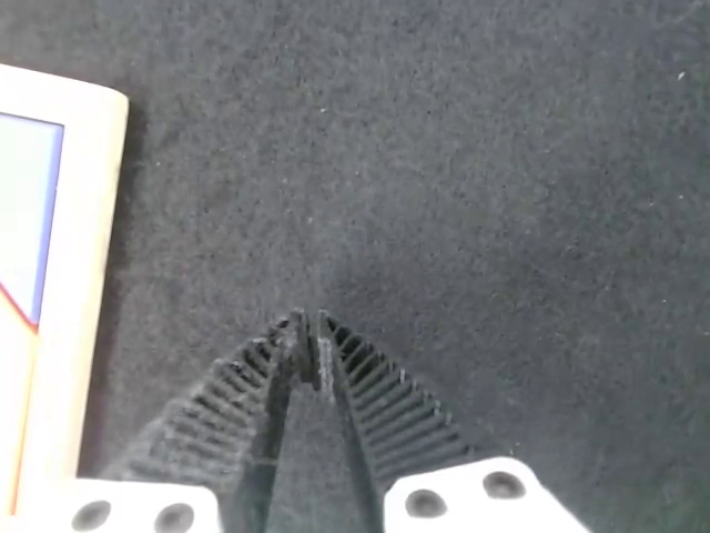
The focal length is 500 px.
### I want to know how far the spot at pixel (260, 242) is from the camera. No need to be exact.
approximately 13 cm

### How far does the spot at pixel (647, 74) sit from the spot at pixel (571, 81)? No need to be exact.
approximately 2 cm

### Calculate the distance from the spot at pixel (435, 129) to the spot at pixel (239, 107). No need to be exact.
approximately 5 cm

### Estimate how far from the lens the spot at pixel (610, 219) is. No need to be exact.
approximately 13 cm

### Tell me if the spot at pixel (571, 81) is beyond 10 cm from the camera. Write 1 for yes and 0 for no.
1

